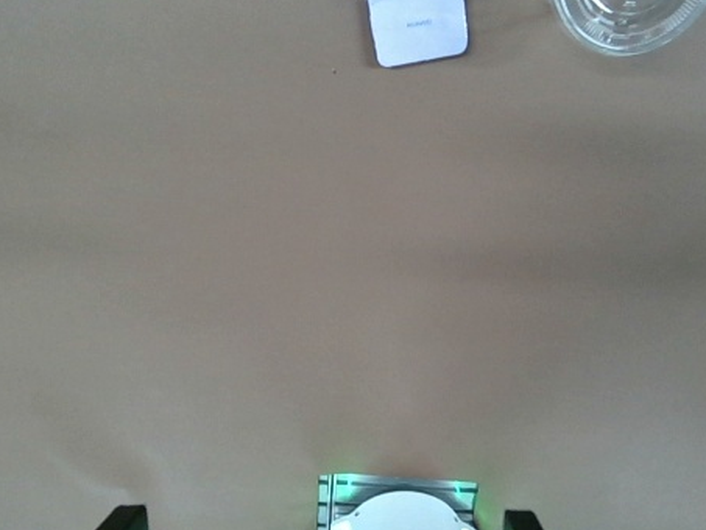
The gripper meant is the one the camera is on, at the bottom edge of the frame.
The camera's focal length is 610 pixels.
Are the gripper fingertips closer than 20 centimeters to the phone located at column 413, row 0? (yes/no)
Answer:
No.
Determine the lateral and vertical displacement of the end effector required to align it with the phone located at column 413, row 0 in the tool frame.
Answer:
Right: 4.7 centimeters, up: 26.1 centimeters.
